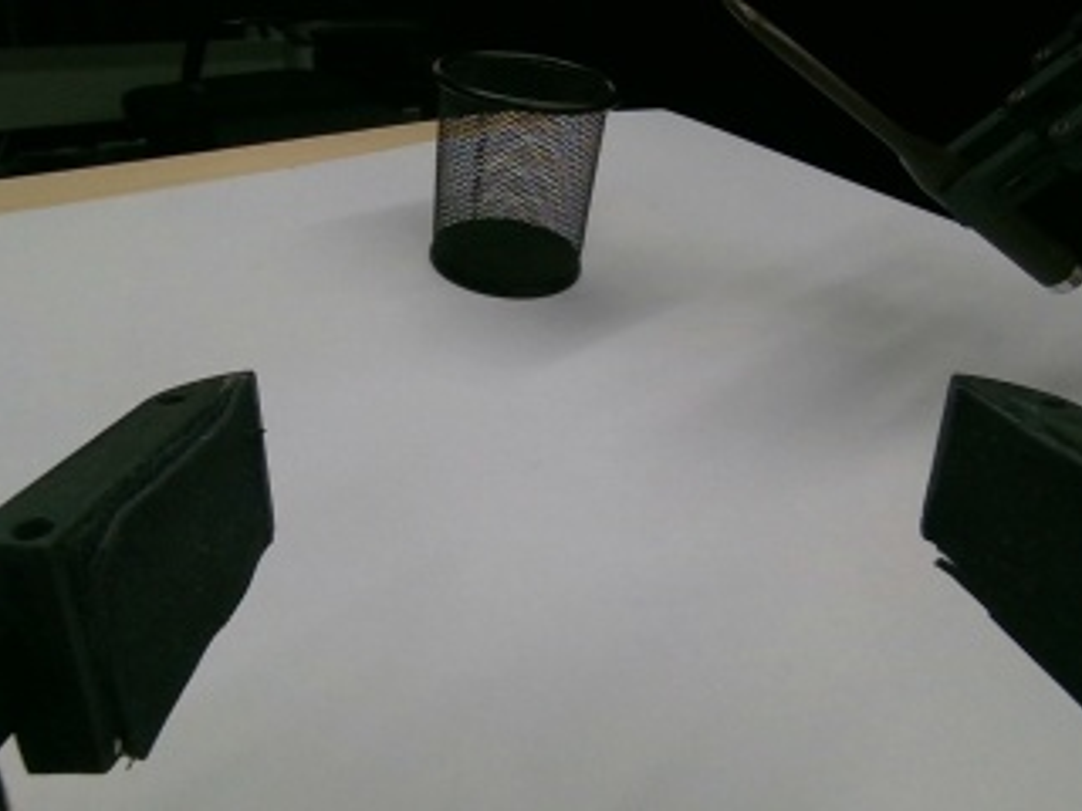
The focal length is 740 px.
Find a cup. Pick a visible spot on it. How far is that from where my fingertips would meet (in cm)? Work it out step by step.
Where the fingertips would meet: pixel (616, 419), depth ≈ 11.2 cm
Cup: pixel (522, 103), depth ≈ 31.6 cm
Forward = object depth − fingertip depth = 31.6 − 11.2 = 20.4 cm
Right of the fingertips ≈ -2.2 cm
Down from the fingertips ≈ -13.3 cm
Distance = √(forward² + right² + down²) = √(20.4² + (-2.2)² + (-13.3)²) = 24.5 cm
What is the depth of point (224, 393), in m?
0.084
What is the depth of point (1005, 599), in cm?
8.8
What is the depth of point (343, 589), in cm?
22.3
